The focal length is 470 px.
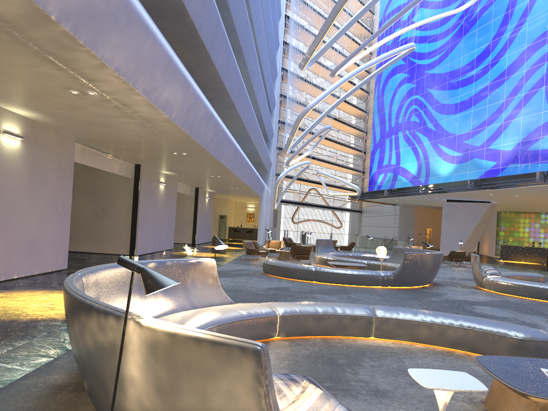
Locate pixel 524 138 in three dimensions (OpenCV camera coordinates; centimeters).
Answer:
(1334, -441, 2523)

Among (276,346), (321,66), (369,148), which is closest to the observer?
(276,346)

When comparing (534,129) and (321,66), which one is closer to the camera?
(534,129)

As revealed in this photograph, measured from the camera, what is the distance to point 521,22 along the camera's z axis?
26.0 m

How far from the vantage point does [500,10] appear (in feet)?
90.7

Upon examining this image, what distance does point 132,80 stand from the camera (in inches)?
281

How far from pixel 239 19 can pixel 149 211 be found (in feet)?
26.4

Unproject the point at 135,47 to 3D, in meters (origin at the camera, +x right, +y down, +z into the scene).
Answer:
(-1.96, -2.46, 6.68)

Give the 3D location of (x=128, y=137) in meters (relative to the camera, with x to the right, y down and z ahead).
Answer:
(-3.68, -2.12, 11.98)

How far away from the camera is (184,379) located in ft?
7.09

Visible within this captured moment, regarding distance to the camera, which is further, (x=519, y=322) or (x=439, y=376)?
(x=519, y=322)

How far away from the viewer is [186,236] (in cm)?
2857

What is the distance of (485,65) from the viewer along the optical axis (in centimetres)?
2868

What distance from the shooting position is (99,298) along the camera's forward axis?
4323 mm

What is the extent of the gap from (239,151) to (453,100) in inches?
775

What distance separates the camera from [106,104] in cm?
846

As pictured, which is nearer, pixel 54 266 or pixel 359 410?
pixel 359 410

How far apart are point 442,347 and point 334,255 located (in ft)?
46.1

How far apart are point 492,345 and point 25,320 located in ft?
19.8

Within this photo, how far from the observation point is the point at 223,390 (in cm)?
205

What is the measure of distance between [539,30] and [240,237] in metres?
25.9

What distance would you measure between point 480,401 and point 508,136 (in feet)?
83.8

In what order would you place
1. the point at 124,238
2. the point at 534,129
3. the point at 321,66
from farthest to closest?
the point at 321,66, the point at 534,129, the point at 124,238
